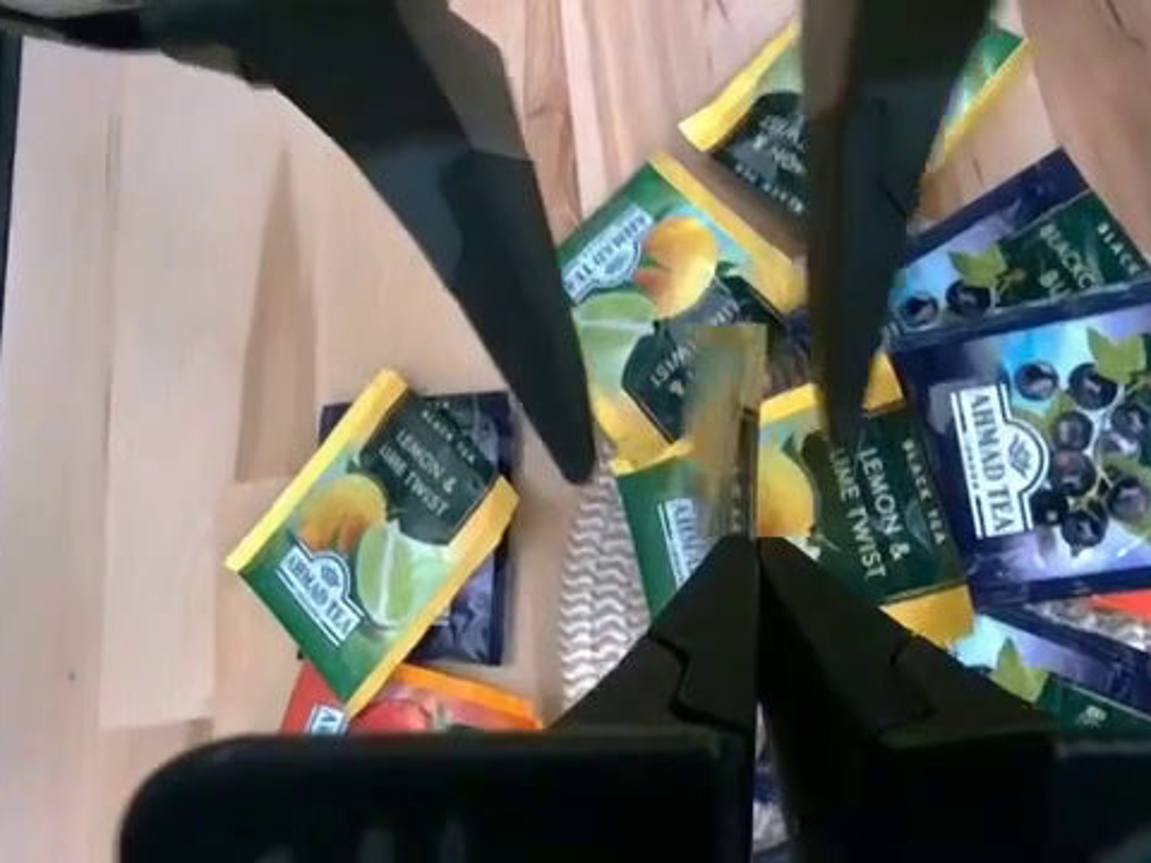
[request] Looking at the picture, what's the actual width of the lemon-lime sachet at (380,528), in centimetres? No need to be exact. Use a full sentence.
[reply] Side to side, the width of the lemon-lime sachet at (380,528) is about 7 centimetres.
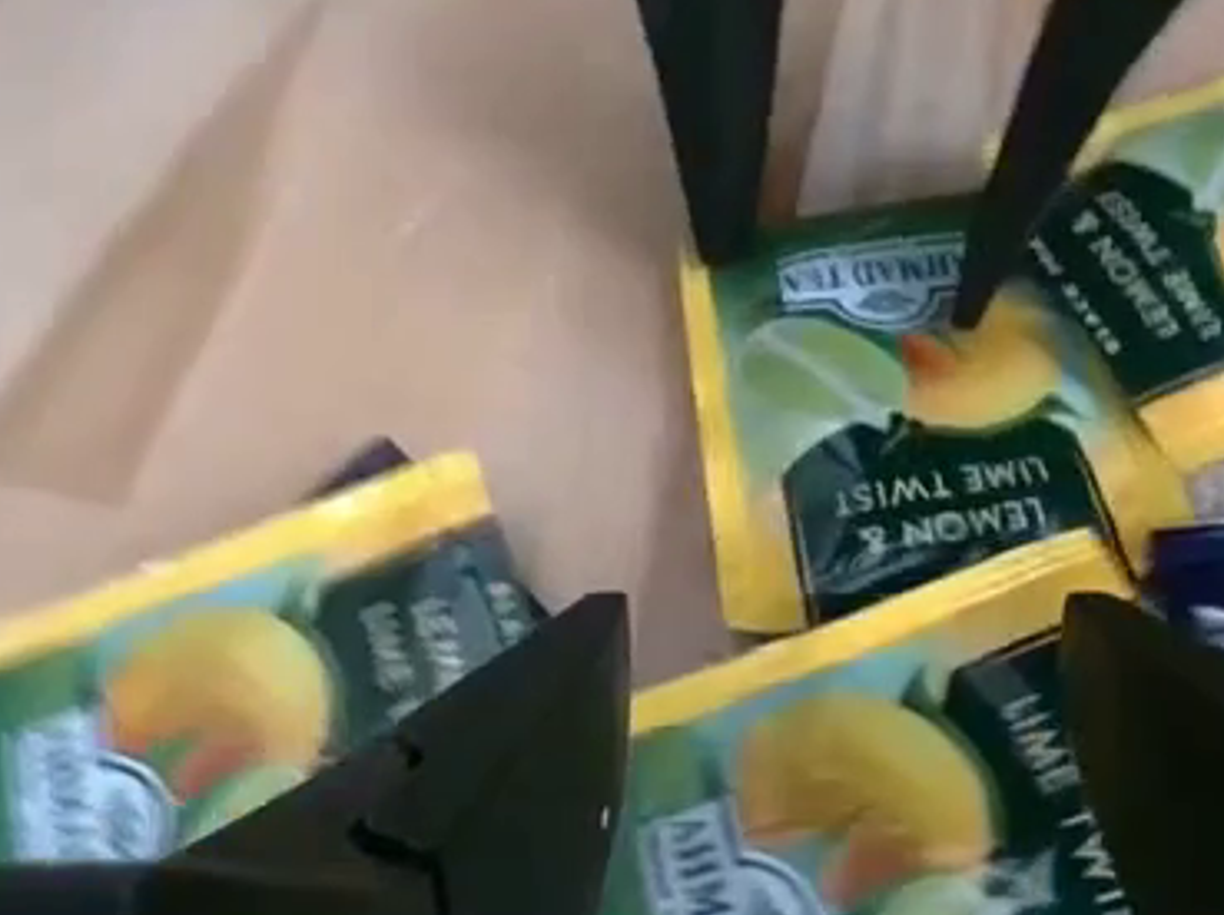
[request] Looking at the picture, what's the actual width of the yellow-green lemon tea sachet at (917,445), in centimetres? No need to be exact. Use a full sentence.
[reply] Side to side, the width of the yellow-green lemon tea sachet at (917,445) is about 6 centimetres.
